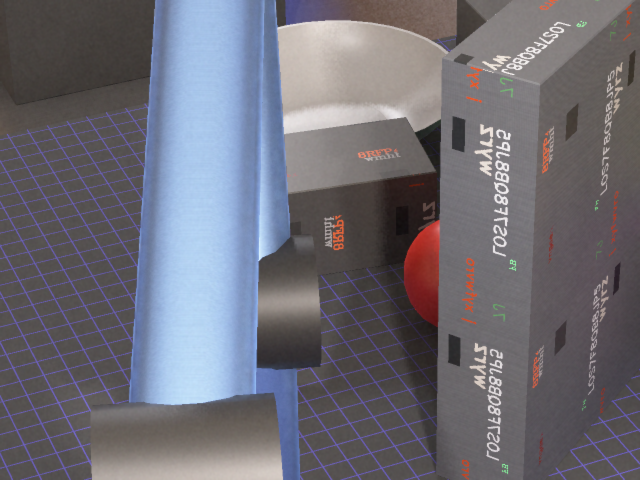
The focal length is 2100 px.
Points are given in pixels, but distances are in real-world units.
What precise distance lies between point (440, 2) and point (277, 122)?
257.7cm

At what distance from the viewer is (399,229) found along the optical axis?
1.397 m

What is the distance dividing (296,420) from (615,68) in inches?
10.14

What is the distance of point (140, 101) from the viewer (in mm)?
3304

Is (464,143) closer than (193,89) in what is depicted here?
No

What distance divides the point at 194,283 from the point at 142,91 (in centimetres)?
250.6

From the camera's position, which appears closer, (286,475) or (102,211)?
(286,475)

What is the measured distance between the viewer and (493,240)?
1.115 m

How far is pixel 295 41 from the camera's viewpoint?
1.613 meters

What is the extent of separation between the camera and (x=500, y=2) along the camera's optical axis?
62.52 inches

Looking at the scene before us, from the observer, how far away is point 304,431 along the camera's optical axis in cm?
126.3

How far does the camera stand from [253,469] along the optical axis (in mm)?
790

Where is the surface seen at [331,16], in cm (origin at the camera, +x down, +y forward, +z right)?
(-37.7, 353.5, 1.9)

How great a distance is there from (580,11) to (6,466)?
1.415 ft

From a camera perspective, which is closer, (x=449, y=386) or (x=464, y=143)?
(x=464, y=143)

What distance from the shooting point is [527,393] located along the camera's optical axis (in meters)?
1.155

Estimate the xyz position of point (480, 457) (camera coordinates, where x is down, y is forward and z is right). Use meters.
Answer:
(0.124, 1.199, 0.092)
